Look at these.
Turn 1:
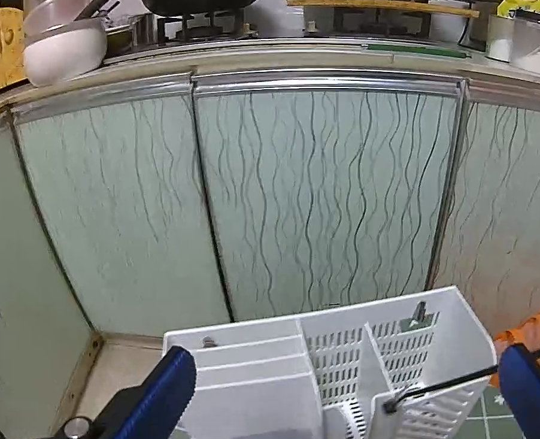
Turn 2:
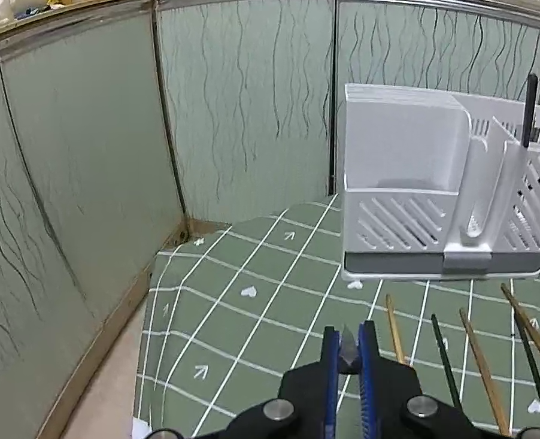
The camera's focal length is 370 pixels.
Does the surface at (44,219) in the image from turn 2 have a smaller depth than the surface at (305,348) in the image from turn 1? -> no
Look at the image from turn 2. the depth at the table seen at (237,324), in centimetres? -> 34.2 cm
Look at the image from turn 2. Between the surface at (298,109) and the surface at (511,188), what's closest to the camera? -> the surface at (511,188)
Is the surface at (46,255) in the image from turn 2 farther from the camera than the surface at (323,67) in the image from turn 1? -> yes
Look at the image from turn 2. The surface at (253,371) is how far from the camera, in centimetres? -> 30.0 cm
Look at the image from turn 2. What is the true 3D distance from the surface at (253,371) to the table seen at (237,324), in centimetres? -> 5.5 cm
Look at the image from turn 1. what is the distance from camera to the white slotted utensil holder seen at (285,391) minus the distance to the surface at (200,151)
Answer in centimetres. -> -42.5 cm
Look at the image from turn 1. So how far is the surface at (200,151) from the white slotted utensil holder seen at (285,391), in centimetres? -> 50.6 cm
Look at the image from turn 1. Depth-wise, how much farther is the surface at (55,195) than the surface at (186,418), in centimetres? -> 50.4 cm
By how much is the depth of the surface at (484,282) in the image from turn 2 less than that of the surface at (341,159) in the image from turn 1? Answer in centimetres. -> 27.4 cm
